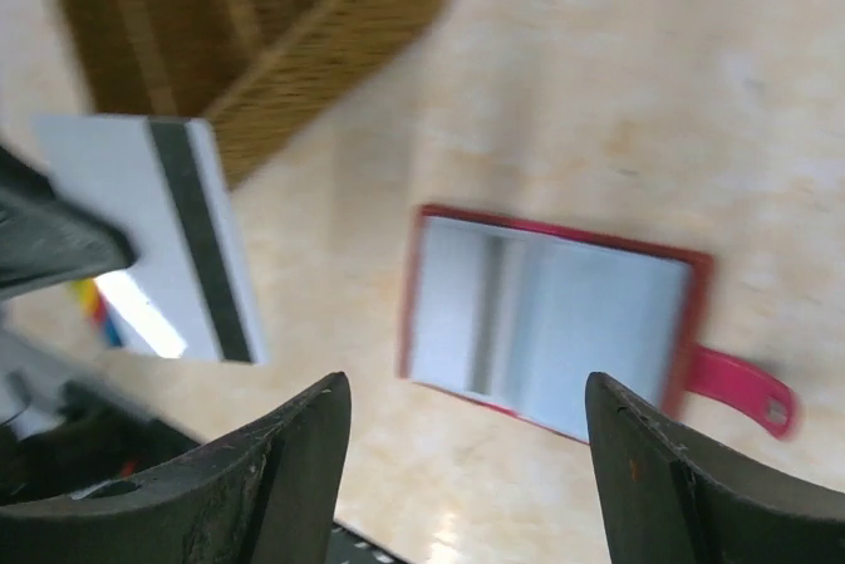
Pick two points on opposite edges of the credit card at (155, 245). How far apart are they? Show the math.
Physical size ≈ 8.0 cm
Endpoints: (119, 115), (186, 357)
Size in pixels = √((186 − 119)² + (357 − 115)²) = 251 px
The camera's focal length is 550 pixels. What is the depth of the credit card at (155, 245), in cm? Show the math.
Depth = focal length × physical size ÷ size in pixels = 550 × 8.0 ÷ 251 = 17.5 cm
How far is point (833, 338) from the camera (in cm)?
21.9
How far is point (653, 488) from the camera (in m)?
0.092
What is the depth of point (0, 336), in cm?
63.0
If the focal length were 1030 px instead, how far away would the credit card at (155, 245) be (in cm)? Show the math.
Depth = focal length × physical size ÷ size in pixels = 1030 × 8.0 ÷ 251 = 32.8 cm
